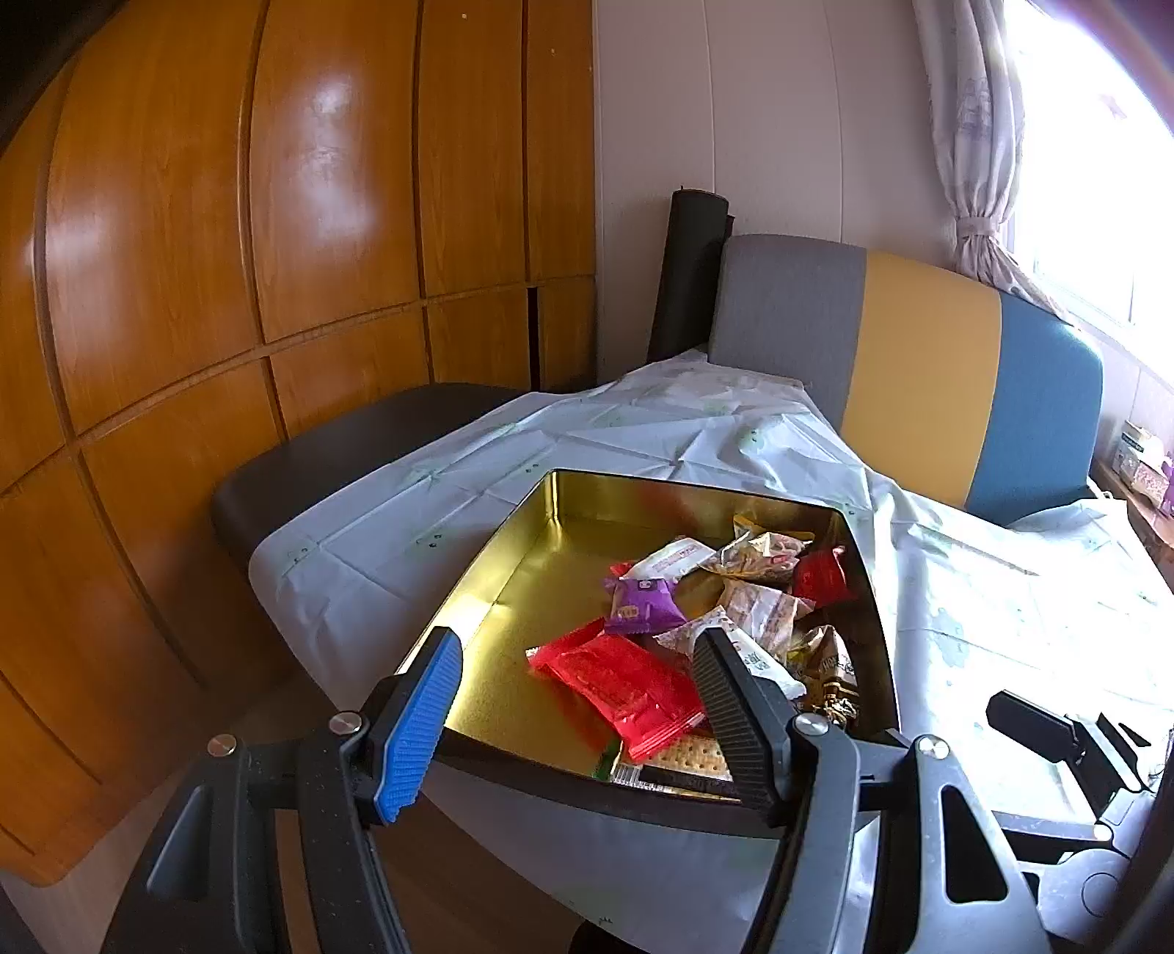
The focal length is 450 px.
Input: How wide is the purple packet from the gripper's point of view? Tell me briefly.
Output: I'd say 4.4cm.
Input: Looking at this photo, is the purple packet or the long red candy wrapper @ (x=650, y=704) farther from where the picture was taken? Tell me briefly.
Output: The purple packet is deeper.
